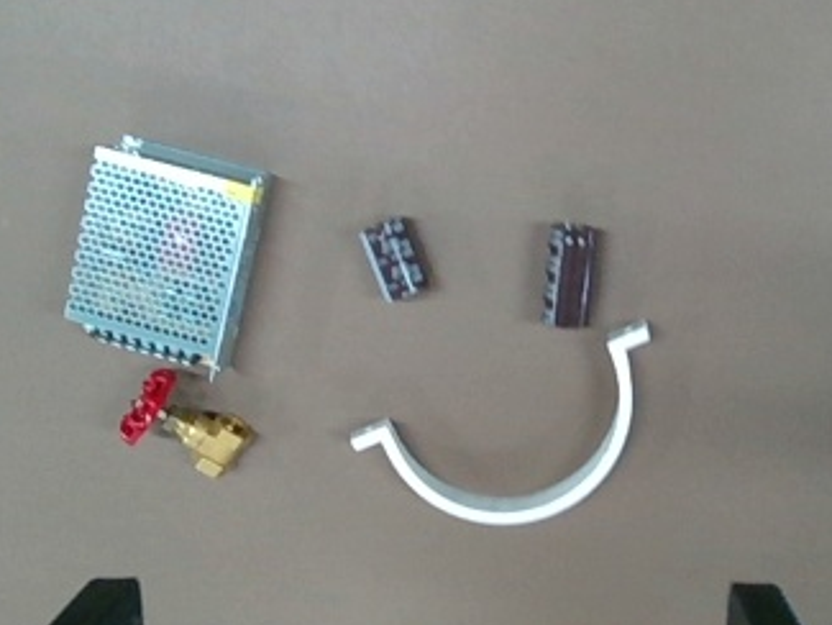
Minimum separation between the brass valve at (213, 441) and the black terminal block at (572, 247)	203mm
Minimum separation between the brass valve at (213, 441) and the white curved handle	69mm
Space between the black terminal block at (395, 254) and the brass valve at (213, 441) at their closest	130mm
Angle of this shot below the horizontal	77°
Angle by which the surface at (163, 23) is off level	0°
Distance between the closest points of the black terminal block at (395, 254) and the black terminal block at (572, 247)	70mm
